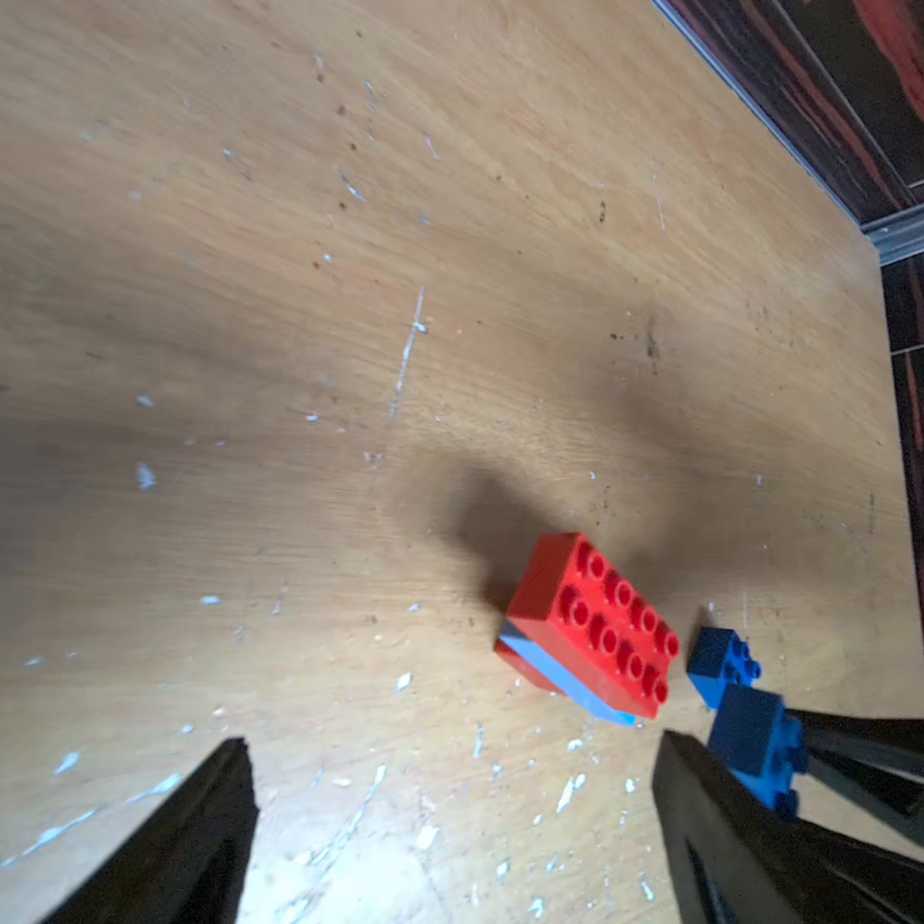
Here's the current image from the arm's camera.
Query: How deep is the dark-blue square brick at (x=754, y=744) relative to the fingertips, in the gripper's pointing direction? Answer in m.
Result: Around 0.065 m
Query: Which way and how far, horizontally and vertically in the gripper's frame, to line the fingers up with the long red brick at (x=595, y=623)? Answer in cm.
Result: 4.9 cm to the right, 3.2 cm down
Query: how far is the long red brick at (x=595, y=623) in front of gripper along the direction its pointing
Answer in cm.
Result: Around 6.8 cm
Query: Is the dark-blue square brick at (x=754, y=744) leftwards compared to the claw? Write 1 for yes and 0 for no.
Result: 0
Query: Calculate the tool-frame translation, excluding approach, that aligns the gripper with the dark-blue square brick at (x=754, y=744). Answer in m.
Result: 0.114 m to the right, 0.084 m down
